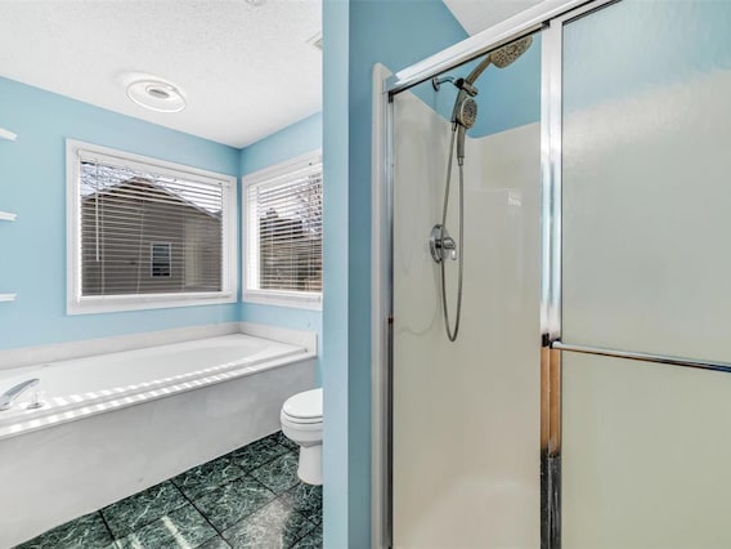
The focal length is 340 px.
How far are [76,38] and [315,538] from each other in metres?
2.70

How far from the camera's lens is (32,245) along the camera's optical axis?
2260mm

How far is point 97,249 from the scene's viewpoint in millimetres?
2552

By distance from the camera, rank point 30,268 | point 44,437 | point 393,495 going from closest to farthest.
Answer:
point 393,495, point 44,437, point 30,268

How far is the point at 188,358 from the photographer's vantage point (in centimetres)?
274

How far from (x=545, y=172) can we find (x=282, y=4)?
146cm

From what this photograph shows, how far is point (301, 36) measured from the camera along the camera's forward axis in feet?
6.01

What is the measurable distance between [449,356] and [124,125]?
2.86 meters

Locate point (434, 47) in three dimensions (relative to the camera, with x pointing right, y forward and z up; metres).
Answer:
(0.32, 1.61, 1.06)

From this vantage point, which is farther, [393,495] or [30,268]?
[30,268]

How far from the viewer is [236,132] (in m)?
2.93

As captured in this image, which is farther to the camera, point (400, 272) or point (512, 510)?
point (512, 510)

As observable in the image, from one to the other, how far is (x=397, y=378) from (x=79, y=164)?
268cm

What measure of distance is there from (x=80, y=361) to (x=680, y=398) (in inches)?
125

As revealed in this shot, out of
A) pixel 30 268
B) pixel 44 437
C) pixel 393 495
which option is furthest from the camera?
pixel 30 268

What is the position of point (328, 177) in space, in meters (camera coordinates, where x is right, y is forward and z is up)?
(-0.13, 1.20, 0.34)

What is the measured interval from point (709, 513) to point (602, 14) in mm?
1437

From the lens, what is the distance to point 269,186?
3058 mm

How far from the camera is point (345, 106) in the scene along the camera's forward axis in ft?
3.79

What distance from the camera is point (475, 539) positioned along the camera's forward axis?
4.83 ft

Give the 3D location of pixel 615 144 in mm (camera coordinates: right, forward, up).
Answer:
(719, 975, 370)

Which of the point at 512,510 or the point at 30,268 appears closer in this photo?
the point at 512,510

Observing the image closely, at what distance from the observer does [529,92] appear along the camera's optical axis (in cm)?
168
